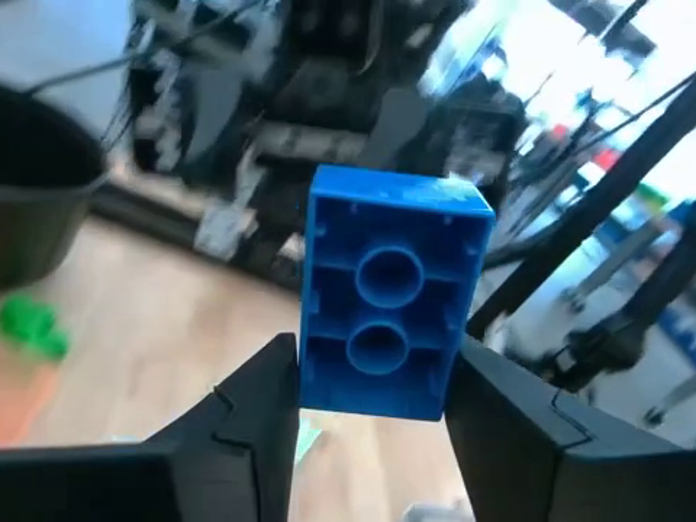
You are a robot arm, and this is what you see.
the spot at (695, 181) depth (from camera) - 432.3 cm
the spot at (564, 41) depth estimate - 417.8 cm
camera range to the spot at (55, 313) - 42.5 cm
